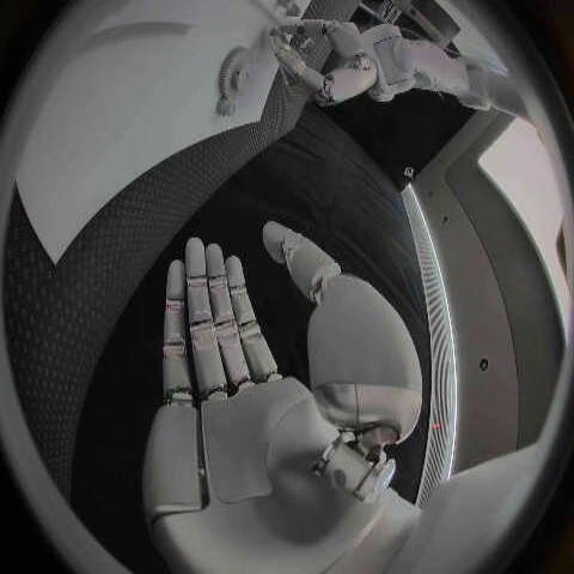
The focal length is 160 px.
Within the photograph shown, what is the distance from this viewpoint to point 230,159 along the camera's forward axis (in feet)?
0.936

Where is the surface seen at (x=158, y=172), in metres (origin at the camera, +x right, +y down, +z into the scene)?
(-0.145, -0.105, 0.133)

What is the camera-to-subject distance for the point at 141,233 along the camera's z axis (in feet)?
0.502

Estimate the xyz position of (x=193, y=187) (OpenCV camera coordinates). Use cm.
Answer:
(-14.7, -13.0, 21.8)

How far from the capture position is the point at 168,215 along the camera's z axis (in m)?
0.192

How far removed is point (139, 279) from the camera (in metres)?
0.180

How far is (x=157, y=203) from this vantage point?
0.158m

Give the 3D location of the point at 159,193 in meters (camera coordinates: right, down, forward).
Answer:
(-0.156, -0.094, 0.153)

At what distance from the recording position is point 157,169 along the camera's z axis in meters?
0.129

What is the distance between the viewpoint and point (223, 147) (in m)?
0.233

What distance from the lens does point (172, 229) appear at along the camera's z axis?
22.0 cm

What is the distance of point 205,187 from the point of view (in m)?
0.253
